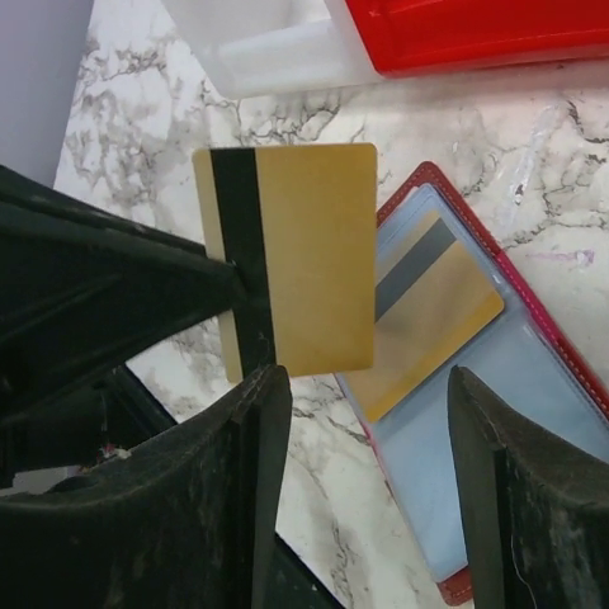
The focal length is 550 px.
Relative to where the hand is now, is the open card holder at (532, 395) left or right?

Easy: right.

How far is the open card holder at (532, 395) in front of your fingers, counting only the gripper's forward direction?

Looks like 2.2 centimeters.

